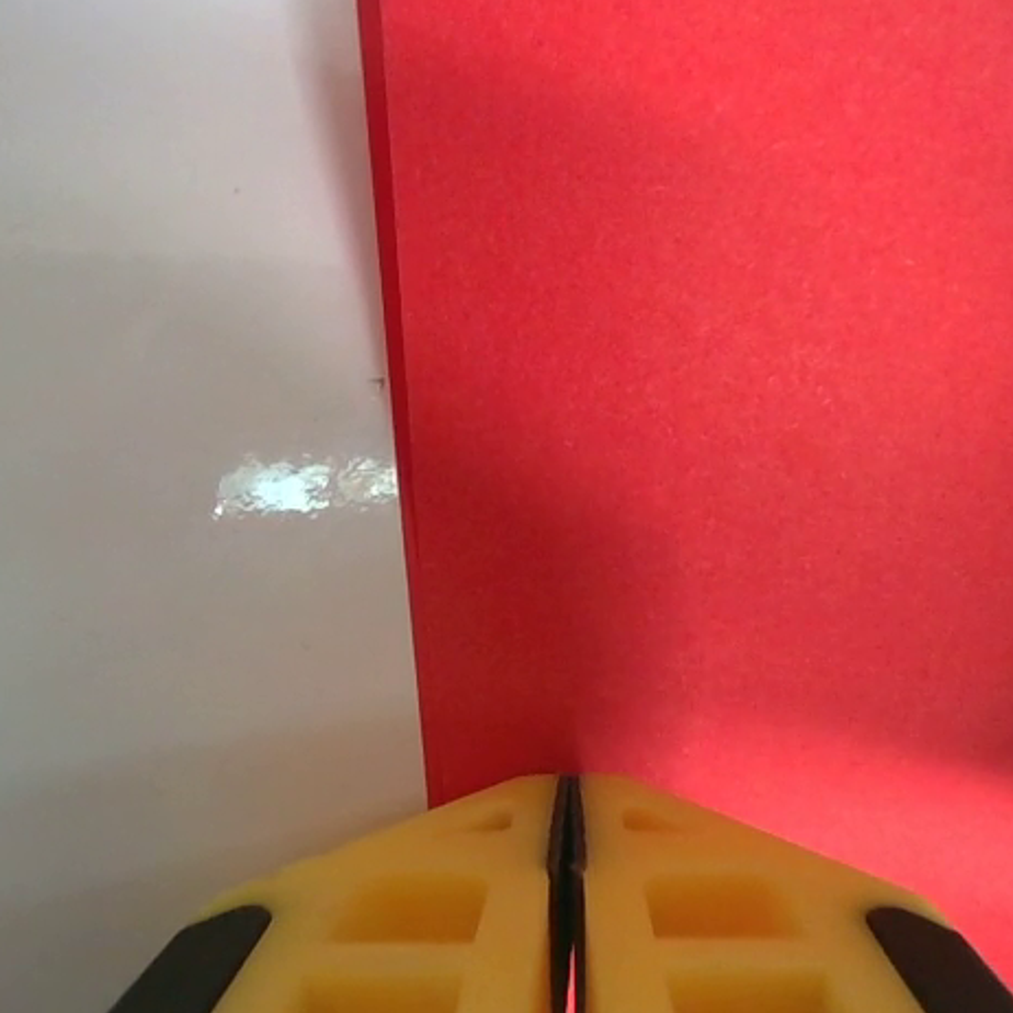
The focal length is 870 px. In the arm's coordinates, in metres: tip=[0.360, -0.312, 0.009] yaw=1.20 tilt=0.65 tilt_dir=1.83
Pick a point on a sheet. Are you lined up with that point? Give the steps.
Sheet: pixel (779, 404)
Going straight down, the gripper lands at: (568, 812)
Gap right in the image ≈ 0.025 m
Gap up in the image ≈ 0.044 m
Image right, in the arm's axes = (cos(yaw), sin(yaw)) = (cos(1.20), sin(1.20)) = (0.362, 0.932)
Image up, in the arm's axes = (-sin(yaw), cos(yaw)) = (-0.932, 0.362)
Move = gap right × image right + gap up × image up = 0.025 × (0.362, 0.932) + 0.044 × (-0.932, 0.362) = (-0.032, 0.039) m
New position = tip + move = (0.360, -0.312) + (-0.032, 0.039) = (0.328, -0.273) m
Length of the move = √((-0.032)² + 0.039²) = 0.050 m
Lined up (within 0.02 m)? 0.050 ≥ 0.02, so no
